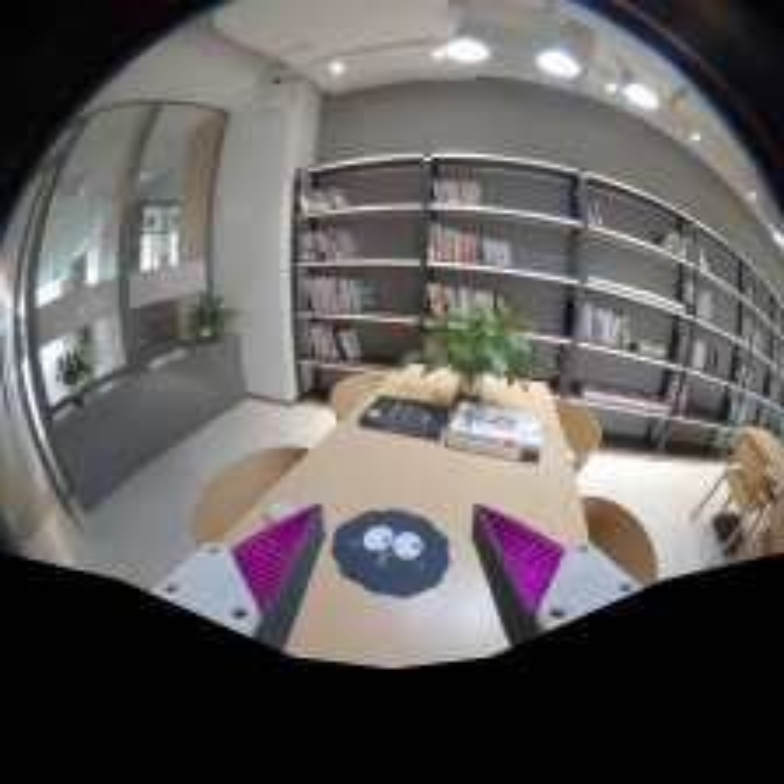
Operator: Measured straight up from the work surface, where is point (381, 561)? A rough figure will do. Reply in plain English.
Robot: Its height is 0 mm.
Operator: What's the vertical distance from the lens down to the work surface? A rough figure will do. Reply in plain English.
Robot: It's 467 mm up.
